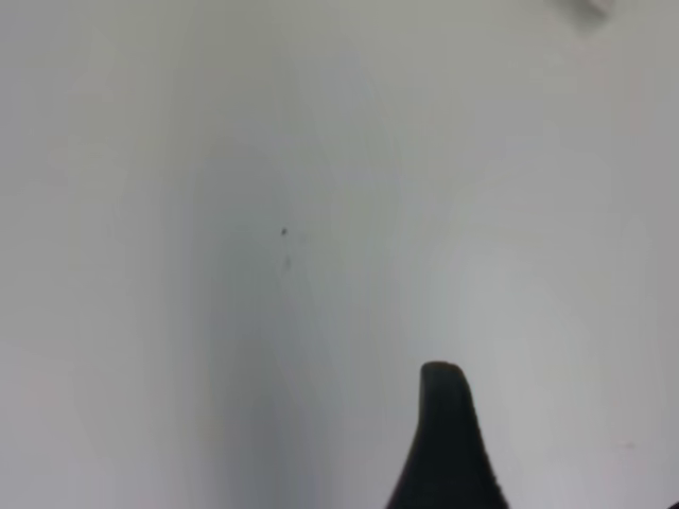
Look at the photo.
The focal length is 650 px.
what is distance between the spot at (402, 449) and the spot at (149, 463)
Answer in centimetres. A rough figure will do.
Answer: about 17cm
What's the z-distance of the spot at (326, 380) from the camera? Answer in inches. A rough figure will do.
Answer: about 17in
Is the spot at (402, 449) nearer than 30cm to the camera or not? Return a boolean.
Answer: false
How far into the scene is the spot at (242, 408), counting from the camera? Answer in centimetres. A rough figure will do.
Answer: about 44cm
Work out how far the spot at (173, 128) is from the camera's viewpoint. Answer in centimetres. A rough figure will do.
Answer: about 47cm
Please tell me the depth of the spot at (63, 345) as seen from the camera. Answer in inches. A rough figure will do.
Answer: about 18in
